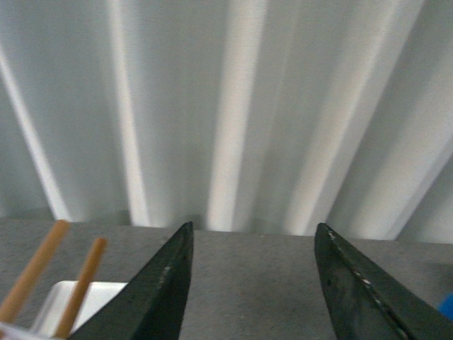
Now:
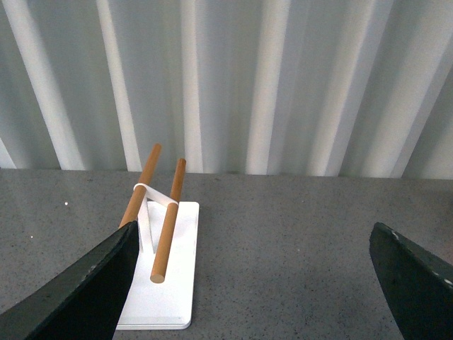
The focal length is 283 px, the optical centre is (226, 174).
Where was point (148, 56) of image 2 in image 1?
[67, 81]
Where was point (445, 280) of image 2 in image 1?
on the gripper
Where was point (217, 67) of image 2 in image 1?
[163, 102]
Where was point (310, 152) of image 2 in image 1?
[287, 207]
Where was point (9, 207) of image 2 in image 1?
out of view
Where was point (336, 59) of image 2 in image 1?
[326, 100]
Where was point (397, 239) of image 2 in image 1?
on the gripper
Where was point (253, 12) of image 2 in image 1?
[213, 31]
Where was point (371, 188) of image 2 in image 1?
hidden
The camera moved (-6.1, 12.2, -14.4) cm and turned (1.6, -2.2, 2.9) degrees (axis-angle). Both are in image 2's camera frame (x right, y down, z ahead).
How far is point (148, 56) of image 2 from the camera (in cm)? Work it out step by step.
In image 1: (67, 81)
Lens distortion: small
With the camera's turn undone = (67, 81) rotated by (-1.6, 2.2, -2.9) degrees = (78, 99)
Parallax in x = 78 - 148 = -70 px
Pixels from centre = 78 - 226 = -148 px
Depth = (focal length * move right - pixels from centre * move ahead) / parallax = (283 * (-6.1) - (-148) * (-14.4)) / (-70) = (-1726.3 - 2131.2) / (-70) = -3857.5 / (-70) = 55.1 cm
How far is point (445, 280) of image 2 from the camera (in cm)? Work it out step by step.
In image 1: it moves with the camera, so can't triangulate
Estimated depth ~ 7.0 cm
